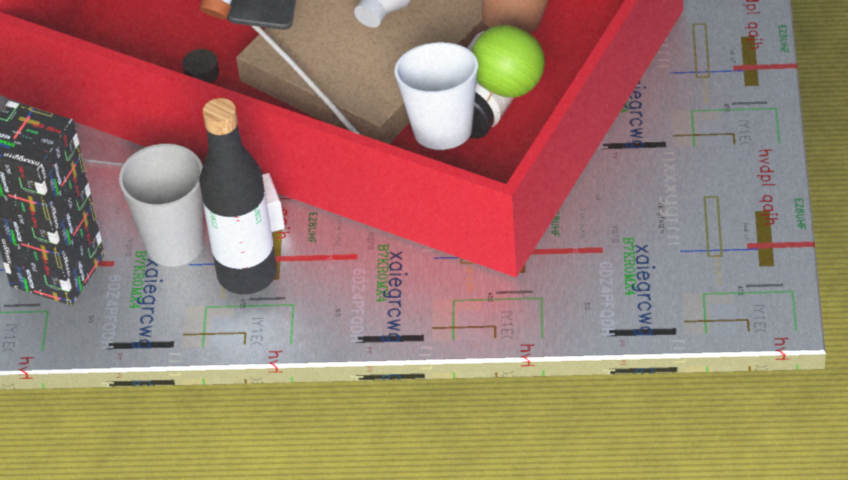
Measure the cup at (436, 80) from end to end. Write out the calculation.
Real size: about 10.4 cm
Edges: (436, 43), (436, 148)
Size in the image = 148 - 43 = 105 px
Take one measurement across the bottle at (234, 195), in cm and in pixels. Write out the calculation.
Real size: about 5.8 cm
Edges: (203, 201), (264, 191)
Size in the image = sqrt((264 - 203)^2 + (201 - 191)^2) = 62 px
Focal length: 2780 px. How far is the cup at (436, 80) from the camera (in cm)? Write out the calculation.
Depth = focal length * real size / size in the image = 2780 * 10.4 / 105 = 275.4 cm
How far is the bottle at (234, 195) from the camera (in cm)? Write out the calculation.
Depth = focal length * real size / size in the image = 2780 * 5.8 / 62 = 260.1 cm
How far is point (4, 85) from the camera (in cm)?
288.5
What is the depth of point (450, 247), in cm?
271.5
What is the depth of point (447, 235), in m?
2.70
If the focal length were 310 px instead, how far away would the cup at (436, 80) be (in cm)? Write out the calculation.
Depth = focal length * real size / size in the image = 310 * 10.4 / 105 = 30.7 cm
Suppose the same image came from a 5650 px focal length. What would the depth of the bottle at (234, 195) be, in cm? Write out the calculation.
Depth = focal length * real size / size in the image = 5650 * 5.8 / 62 = 528.5 cm
